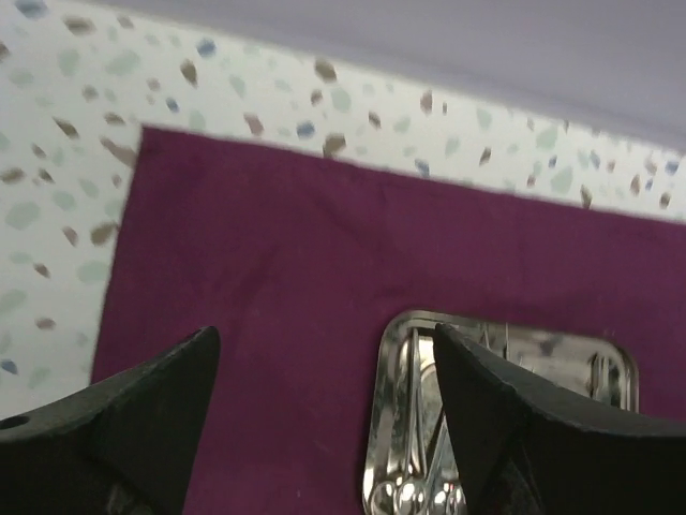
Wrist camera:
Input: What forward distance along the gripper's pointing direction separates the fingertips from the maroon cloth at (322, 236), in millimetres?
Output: I'd say 151 millimetres.
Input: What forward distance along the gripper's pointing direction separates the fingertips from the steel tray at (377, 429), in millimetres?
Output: I'd say 34 millimetres.
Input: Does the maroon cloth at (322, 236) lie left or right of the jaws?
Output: From what I can see, left.
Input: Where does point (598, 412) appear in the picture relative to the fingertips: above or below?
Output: Point (598, 412) appears below the fingertips in the picture.
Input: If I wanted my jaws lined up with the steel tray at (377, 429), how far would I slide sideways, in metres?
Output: 0.029 metres to the right, more or less.
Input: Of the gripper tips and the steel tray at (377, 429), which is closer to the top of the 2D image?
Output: The gripper tips are closer to the top edge than the steel tray at (377, 429).
